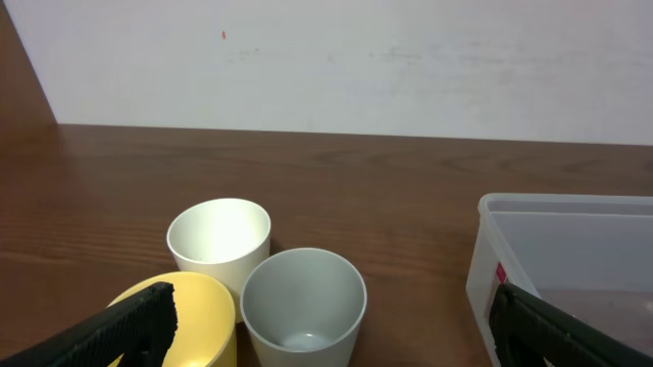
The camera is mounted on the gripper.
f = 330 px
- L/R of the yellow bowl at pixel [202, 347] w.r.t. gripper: Left.
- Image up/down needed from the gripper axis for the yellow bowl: Down.
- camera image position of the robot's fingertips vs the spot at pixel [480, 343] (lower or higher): Higher.
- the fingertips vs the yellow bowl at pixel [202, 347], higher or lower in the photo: Higher.
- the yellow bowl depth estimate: 23.3 centimeters.
